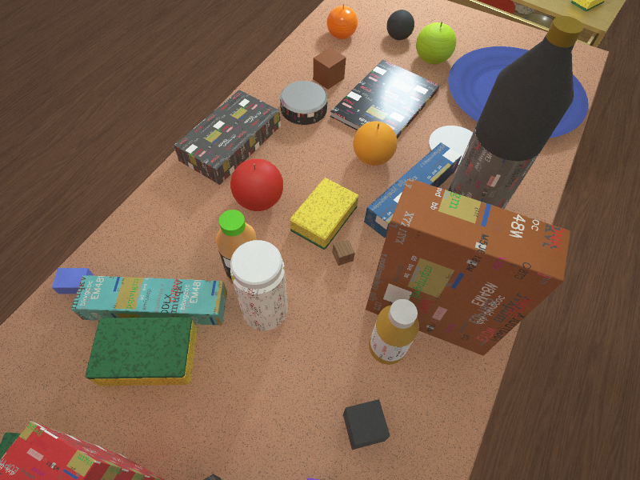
What is the distance between the point at x=398, y=230 and the cube near x=343, y=252, measured point to point?
(a) 20.3cm
(b) 39.5cm
Answer: a
Checking: how far is the can near x=303, y=102 from my camera right now?
(a) 37.5cm
(b) 8.5cm
(c) 78.7cm
(d) 17.8cm
Answer: c
Which of the box near x=228, y=136 and the point at x=314, y=407 is at the front, depth-wise?
(a) the box near x=228, y=136
(b) the point at x=314, y=407
Answer: b
Can you tell me whether the point at x=97, y=378 or the block near x=69, y=279 is closer to the camera?
(a) the block near x=69, y=279
(b) the point at x=97, y=378
Answer: b
